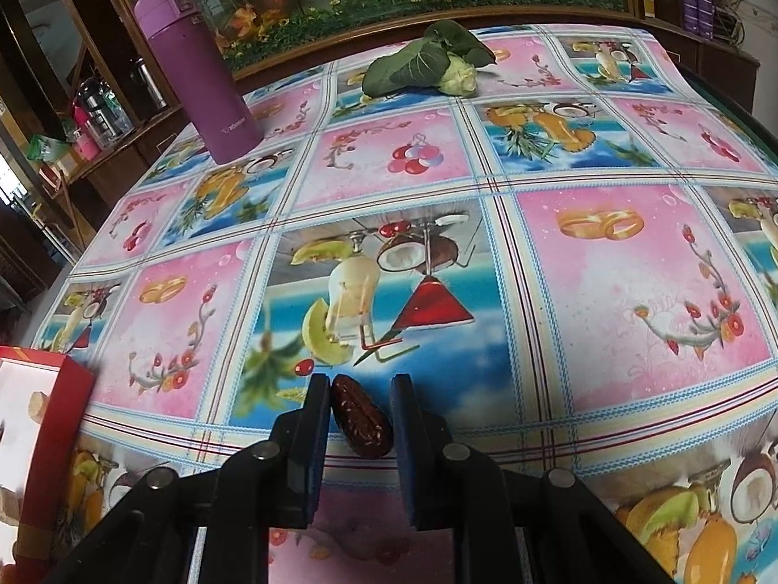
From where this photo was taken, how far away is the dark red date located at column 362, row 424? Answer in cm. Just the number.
11.6
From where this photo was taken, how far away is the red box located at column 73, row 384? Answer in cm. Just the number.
17.6
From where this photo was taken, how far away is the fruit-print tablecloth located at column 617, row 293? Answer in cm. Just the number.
12.4
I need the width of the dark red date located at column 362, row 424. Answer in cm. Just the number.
1.6
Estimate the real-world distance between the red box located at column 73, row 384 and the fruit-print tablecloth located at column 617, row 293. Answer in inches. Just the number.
12.7
